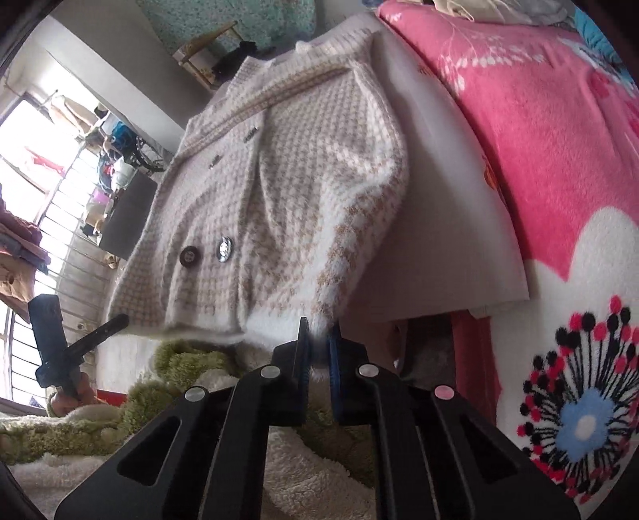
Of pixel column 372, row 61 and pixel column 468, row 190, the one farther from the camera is pixel column 372, row 61.
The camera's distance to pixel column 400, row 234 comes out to 151 millimetres.
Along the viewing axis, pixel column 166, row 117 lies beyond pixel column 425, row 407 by 1177 millimetres.
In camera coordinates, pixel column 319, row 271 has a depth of 131 millimetres.
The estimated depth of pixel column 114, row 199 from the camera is 1119 millimetres.
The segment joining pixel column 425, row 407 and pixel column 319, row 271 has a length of 85 millimetres.
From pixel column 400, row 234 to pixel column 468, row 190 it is 55 millimetres.
